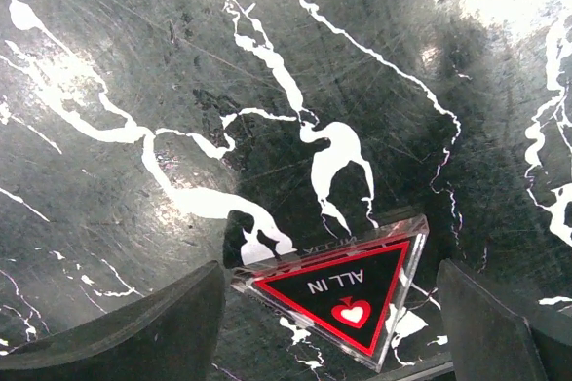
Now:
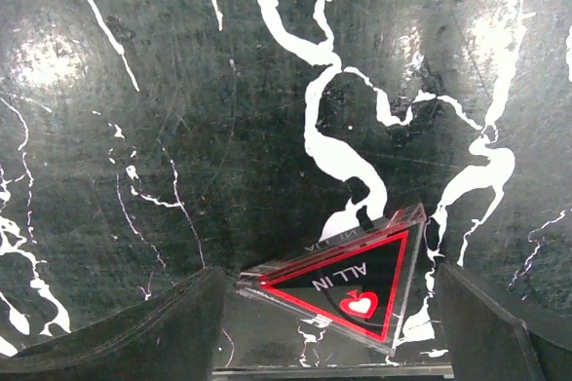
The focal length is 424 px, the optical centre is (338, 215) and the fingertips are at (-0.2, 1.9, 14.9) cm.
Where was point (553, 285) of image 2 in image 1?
[507, 225]
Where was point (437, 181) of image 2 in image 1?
[299, 181]
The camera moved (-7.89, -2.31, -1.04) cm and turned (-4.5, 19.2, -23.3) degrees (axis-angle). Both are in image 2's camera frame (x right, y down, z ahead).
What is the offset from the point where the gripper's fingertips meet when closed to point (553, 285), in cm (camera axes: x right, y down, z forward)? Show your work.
Match in image 1: (507, 225)
Lens distortion: small
With the camera's turn undone = (507, 225) rotated by (4.5, -19.2, 23.3) degrees = (350, 227)
Shift in x = 350 - 553 = -203 px
Pixels from centre = 350 - 338 = 12 px
Depth = (focal length * move right - pixels from centre * move ahead) / shift = (424 * (-7.89) - 12 * (-1.04)) / (-203) = (-3345.36 - (-12.48)) / (-203) = -3332.88 / (-203) = 16.4 cm
Right of the camera ≈ 8.4 cm
Down from the camera ≈ 2.8 cm
Offset = (right, down, depth) - fingertips = (8.4, 2.8, 16.4) - (-0.2, 1.9, 14.9) = (8.6, 0.9, 1.5) cm
Is that point where the fingertips would close? no
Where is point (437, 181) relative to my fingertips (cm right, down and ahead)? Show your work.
Match in image 1: (299, 181)
Lens distortion: small
With the camera's turn undone = (299, 181) rotated by (4.5, -19.2, 23.3) degrees = (174, 99)
Shift in x = 174 - 437 = -263 px
Pixels from centre = 174 - 338 = -164 px
Depth = (focal length * move right - pixels from centre * move ahead) / shift = (424 * (-7.89) - (-164) * (-1.04)) / (-263) = (-3345.36 - 170.56) / (-263) = -3515.92 / (-263) = 13.4 cm
Right of the camera = (x - centre x) * depth / focal length = (437 - 338) * 13.4 / 424 = 3.1 cm
Down from the camera = (y - centre y) * depth / focal length = (181 - 215) * 13.4 / 424 = -1.1 cm
Offset = (right, down, depth) - fingertips = (3.1, -1.1, 13.4) - (-0.2, 1.9, 14.9) = (3.3, -3.0, -1.5) cm
Is that point where the fingertips would close? no
